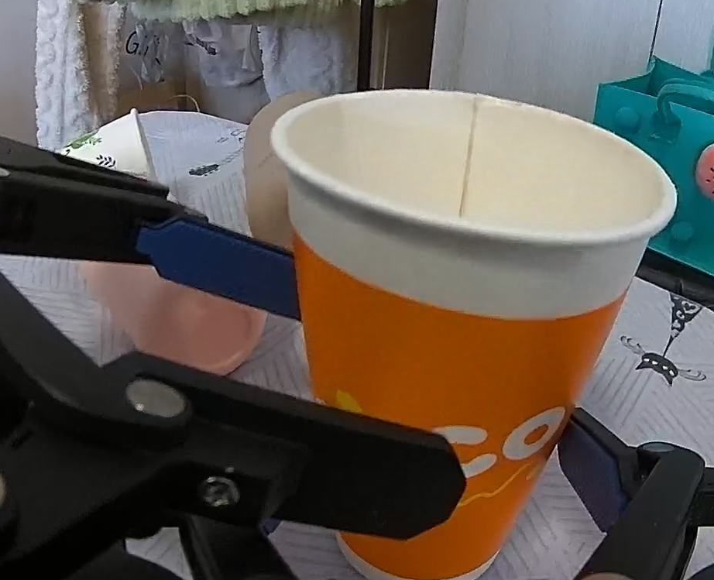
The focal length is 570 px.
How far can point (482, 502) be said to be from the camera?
0.119 meters

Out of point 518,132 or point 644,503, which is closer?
point 644,503

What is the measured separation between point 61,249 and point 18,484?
105 millimetres

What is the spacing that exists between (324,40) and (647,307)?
2.785 feet

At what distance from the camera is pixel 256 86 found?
52.69 inches

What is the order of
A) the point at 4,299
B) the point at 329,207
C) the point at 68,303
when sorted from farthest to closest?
the point at 68,303 → the point at 329,207 → the point at 4,299

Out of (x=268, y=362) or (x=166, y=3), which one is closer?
(x=268, y=362)

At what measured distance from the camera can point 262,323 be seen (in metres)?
0.237

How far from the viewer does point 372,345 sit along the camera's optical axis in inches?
3.89

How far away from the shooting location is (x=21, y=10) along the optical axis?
1.158 meters

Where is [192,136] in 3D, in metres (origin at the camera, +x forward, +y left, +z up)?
(0.466, 0.142, 0.128)

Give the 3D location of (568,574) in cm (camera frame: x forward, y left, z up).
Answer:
(16.9, -6.9, -9.7)

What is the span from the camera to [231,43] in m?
1.220

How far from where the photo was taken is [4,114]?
1234mm

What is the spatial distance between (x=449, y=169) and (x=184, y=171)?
1.029 ft

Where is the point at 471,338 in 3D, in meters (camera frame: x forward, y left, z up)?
(0.089, -0.018, -0.008)

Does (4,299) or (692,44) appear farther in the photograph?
(692,44)

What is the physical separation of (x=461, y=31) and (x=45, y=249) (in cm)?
84.6

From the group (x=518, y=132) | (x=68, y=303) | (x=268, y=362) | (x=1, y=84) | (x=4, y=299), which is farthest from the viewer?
(x=1, y=84)

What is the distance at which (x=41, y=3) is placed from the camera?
0.788 metres

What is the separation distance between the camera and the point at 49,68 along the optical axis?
84.4cm

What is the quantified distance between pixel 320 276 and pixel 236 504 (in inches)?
1.81

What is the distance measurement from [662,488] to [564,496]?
133mm
